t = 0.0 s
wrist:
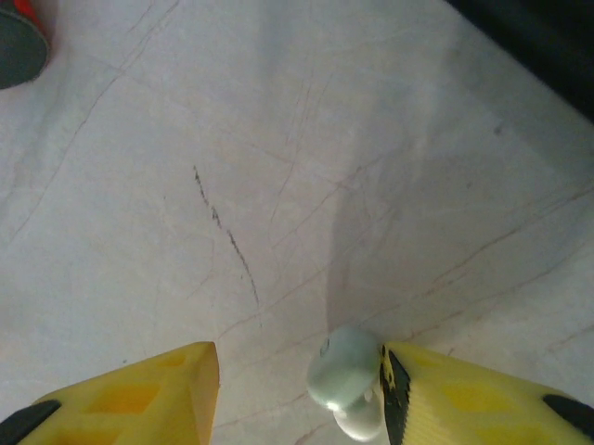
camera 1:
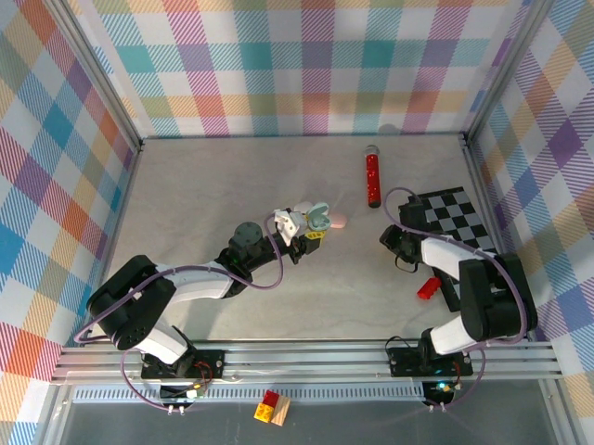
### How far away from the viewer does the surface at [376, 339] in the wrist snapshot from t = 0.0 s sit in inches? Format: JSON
{"answer_in": 3.8}

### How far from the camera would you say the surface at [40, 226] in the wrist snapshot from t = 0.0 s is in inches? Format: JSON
{"answer_in": 5.4}

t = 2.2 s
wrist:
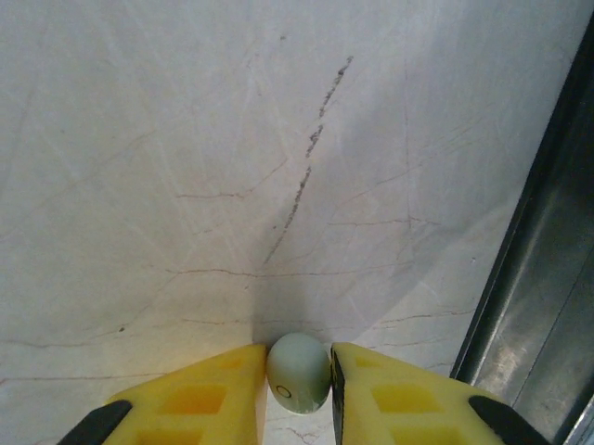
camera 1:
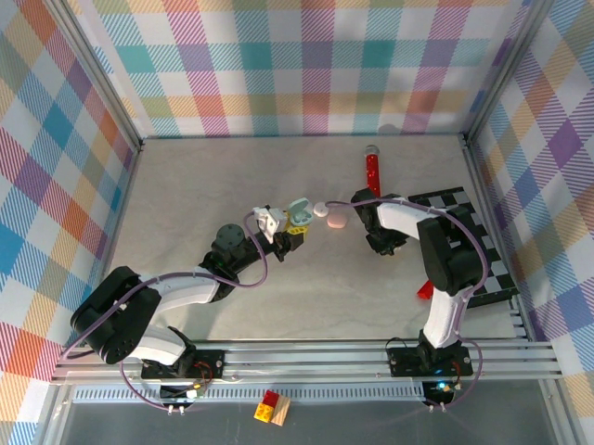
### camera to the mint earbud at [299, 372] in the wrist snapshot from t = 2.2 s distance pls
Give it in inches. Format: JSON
{"answer_in": 3.3}

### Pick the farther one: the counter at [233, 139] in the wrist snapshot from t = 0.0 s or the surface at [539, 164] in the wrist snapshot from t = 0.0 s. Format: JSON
{"answer": "counter at [233, 139] in the wrist snapshot from t = 0.0 s"}

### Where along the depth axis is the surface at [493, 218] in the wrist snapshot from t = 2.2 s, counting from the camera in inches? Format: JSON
{"answer_in": 4.6}

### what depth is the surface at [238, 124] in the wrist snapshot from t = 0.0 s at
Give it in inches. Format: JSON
{"answer_in": 4.2}

